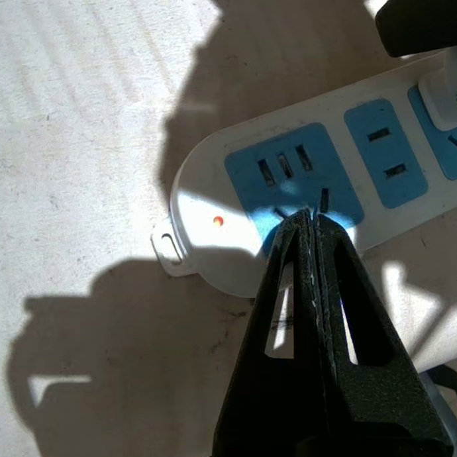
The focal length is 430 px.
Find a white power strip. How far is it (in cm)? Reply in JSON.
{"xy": [207, 240], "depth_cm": 12.2}
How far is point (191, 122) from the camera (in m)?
0.154
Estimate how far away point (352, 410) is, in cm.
7.0
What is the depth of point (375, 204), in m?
0.133
